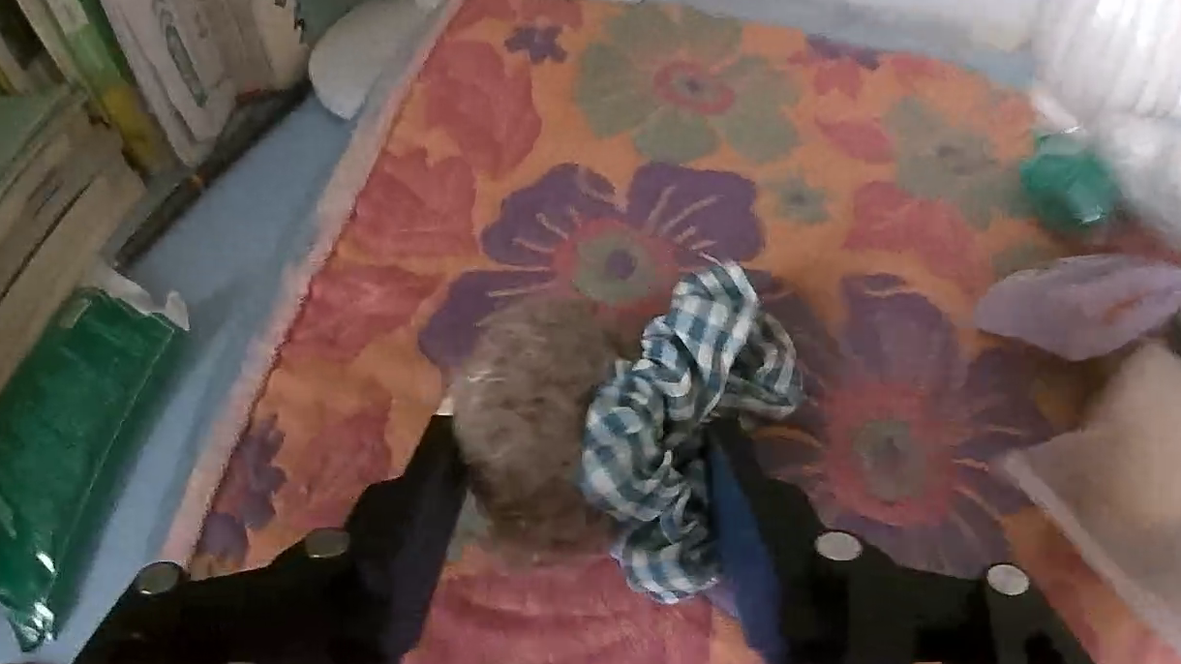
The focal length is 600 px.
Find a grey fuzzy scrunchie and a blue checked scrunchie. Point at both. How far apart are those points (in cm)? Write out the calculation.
Grey fuzzy scrunchie: at (529, 397), depth ≈ 10.8 cm
Blue checked scrunchie: at (683, 407), depth ≈ 11.0 cm
Offset across the image ≈ 2.9 cm
Depth offset = 11.0 - 10.8 = 0.2 cm
Straight-line distance = √(offset across the image² + depth offset²) = √(2.9² + 0.2²) = 2.9 cm
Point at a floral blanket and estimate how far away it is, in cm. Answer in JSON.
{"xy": [683, 77], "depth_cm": 23.9}
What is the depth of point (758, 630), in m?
0.070
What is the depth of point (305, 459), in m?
0.139
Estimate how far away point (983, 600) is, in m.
0.057
